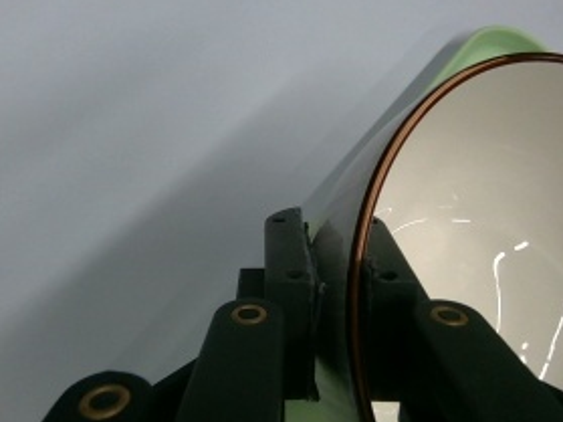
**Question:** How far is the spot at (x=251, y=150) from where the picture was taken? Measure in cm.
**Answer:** 18.7cm

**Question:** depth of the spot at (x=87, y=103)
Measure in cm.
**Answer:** 17.2cm

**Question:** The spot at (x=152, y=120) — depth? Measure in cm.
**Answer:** 17.9cm

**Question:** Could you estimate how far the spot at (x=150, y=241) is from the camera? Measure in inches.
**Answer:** 6.4in

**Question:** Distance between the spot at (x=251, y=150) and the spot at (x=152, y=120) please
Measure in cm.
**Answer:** 4.2cm

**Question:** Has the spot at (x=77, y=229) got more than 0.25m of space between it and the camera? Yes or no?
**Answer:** no

